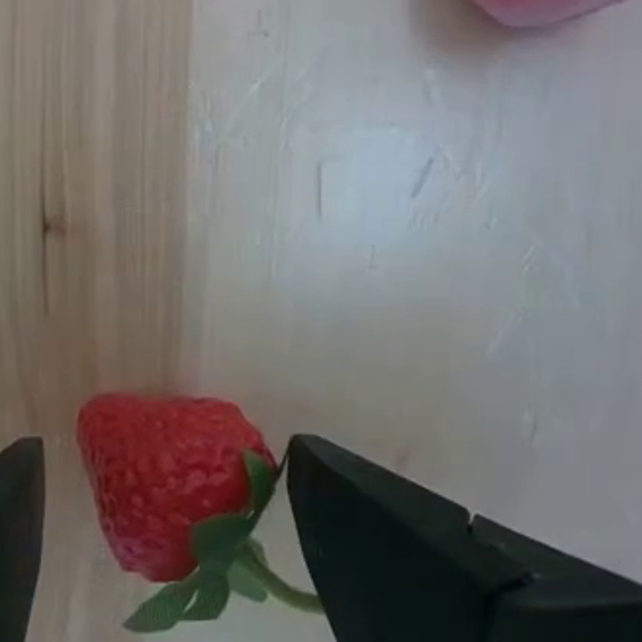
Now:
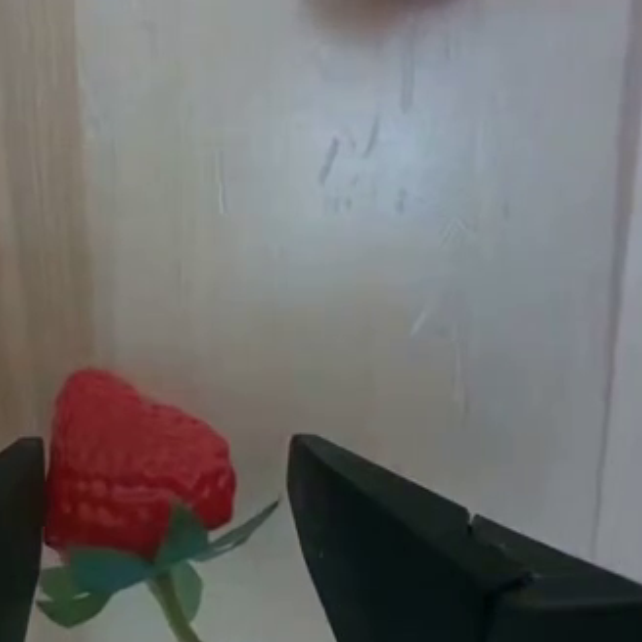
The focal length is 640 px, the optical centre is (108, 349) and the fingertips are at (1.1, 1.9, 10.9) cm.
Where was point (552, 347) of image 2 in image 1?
[622, 378]
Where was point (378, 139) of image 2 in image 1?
[472, 162]
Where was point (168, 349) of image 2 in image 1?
[251, 348]
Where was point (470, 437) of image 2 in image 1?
[534, 459]
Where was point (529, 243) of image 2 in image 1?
[608, 276]
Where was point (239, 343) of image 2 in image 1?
[320, 348]
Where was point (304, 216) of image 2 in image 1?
[393, 230]
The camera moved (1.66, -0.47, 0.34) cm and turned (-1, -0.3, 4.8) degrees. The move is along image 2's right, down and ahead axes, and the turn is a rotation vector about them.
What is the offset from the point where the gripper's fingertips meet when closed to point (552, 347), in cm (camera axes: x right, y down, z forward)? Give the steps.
Same point in image 1: (622, 378)
Lens distortion: small
Corrected for the turn = (622, 378) rotated by (1, 0.3, -4.8) degrees = (628, 324)
Parallax in x = 628 - 552 = 76 px
Pixels from centre = 628 - 108 = 520 px
Depth = (focal length * move right - pixels from centre * move ahead) / parallax = (640 * 1.66 - 520 * 0.34) / 76 = (1062.4 - 176.8) / 76 = 885.6 / 76 = 11.7 cm
Right of the camera = (x - centre x) * depth / focal length = (552 - 108) * 11.7 / 640 = 8.1 cm
Down from the camera = (y - centre y) * depth / focal length = (347 - 349) * 11.7 / 640 = 0.0 cm
From the fingertips = (right, down, depth) - fingertips = (8.1, 0.0, 11.7) - (1.1, 1.9, 10.9) = (7.0, -1.9, 0.8) cm
Between the fingers? no
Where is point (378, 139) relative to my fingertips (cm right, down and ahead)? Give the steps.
Same point in image 1: (472, 162)
Lens distortion: small
Corrected for the turn = (472, 162) rotated by (1, 0.3, -4.8) degrees = (461, 119)
Parallax in x = 461 - 378 = 83 px
Pixels from centre = 461 - 108 = 353 px
Depth = (focal length * move right - pixels from centre * move ahead) / parallax = (640 * 1.66 - 353 * 0.34) / 83 = (1062.4 - 120.02) / 83 = 942.38 / 83 = 11.4 cm
Right of the camera = (x - centre x) * depth / focal length = (378 - 108) * 11.4 / 640 = 4.8 cm
Down from the camera = (y - centre y) * depth / focal length = (139 - 349) * 11.4 / 640 = -3.7 cm
From the fingertips = (right, down, depth) - fingertips = (4.8, -3.7, 11.4) - (1.1, 1.9, 10.9) = (3.7, -5.6, 0.5) cm
Between the fingers? no
